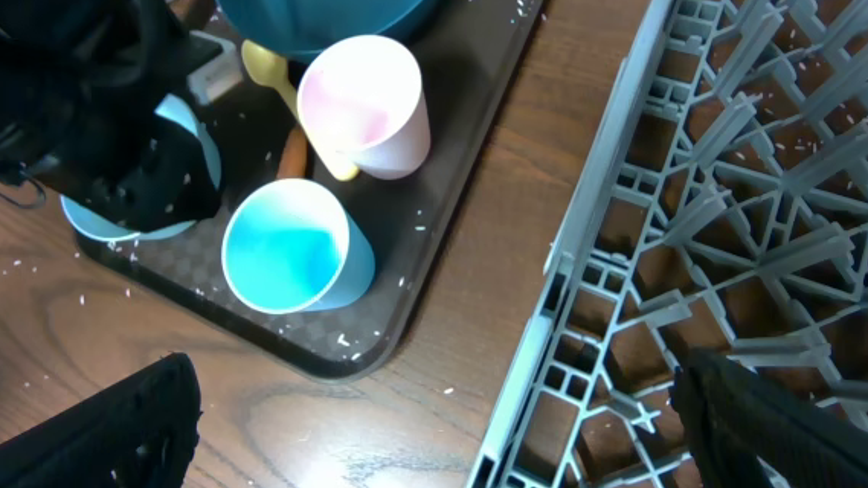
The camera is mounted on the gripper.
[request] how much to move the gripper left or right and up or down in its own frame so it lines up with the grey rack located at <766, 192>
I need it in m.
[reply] 0.206 meters to the right and 0.043 meters down
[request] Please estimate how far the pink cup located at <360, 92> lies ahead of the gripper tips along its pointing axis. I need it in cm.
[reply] About 26.7 centimeters
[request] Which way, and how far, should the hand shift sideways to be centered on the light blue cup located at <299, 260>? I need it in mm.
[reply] 90 millimeters to the left
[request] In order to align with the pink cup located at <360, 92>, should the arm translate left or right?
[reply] Left
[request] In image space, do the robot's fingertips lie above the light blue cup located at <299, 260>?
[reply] No
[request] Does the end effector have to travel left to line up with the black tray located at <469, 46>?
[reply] No
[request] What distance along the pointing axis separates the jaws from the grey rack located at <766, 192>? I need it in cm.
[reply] About 20.9 centimeters
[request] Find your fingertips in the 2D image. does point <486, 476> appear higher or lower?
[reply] Lower
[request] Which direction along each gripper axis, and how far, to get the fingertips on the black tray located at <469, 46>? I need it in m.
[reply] 0.029 meters to the right, 0.029 meters up and 0.331 meters forward
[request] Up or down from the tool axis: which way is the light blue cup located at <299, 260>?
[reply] Down
